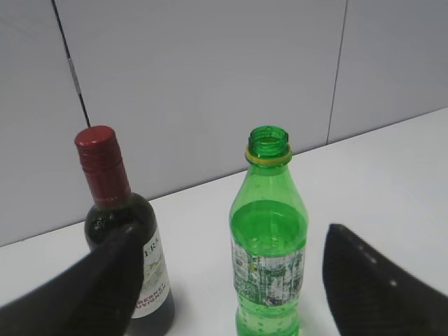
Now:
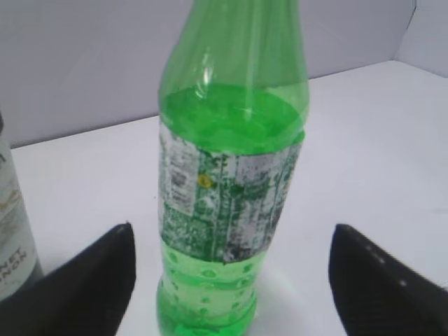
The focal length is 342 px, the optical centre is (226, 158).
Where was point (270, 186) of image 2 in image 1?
[286, 270]
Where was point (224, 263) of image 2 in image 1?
[267, 306]
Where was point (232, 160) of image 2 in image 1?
[262, 259]
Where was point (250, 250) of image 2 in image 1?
[282, 300]
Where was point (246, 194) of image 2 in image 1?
[272, 274]
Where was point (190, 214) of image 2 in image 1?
[246, 280]
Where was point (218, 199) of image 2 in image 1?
[258, 275]
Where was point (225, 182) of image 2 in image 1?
[260, 268]
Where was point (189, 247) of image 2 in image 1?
[247, 295]
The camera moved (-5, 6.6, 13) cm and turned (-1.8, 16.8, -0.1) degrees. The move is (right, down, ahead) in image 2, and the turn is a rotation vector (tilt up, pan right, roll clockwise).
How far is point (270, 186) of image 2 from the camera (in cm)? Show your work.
Same point in image 1: (286, 270)
Lens distortion: small
With the camera's turn undone = (286, 270) rotated by (1.8, -16.8, 0.1) degrees = (185, 257)
Disparity in x = 185 - 270 = -85 px
Pixels from centre = 185 - 226 = -41 px
Depth = (focal length * move right - pixels from centre * move ahead) / disparity = (342 * (-5) - (-41) * 13) / (-85) = (-1710 - (-533)) / (-85) = -1177 / (-85) = 13.8 cm
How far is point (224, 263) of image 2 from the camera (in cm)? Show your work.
Same point in image 1: (267, 306)
Lens distortion: small
With the camera's turn undone = (267, 306) rotated by (1.8, -16.8, 0.1) degrees = (166, 294)
Disparity in x = 166 - 224 = -58 px
Pixels from centre = 166 - 226 = -60 px
Depth = (focal length * move right - pixels from centre * move ahead) / disparity = (342 * (-5) - (-60) * 13) / (-58) = (-1710 - (-780)) / (-58) = -930 / (-58) = 16.0 cm
